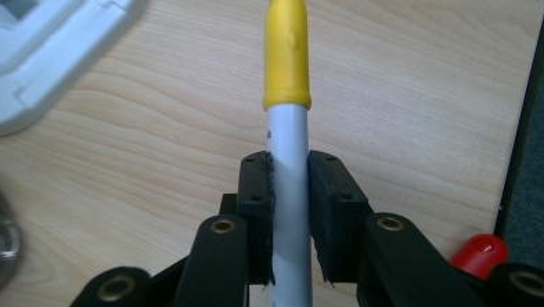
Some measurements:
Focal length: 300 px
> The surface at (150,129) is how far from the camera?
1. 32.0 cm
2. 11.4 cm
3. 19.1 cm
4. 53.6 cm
3. 19.1 cm
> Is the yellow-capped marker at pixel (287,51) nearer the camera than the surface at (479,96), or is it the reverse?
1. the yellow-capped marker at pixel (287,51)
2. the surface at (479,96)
1. the yellow-capped marker at pixel (287,51)
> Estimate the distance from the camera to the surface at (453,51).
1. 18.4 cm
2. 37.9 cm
1. 18.4 cm
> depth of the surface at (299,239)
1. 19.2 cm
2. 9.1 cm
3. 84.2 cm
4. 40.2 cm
2. 9.1 cm
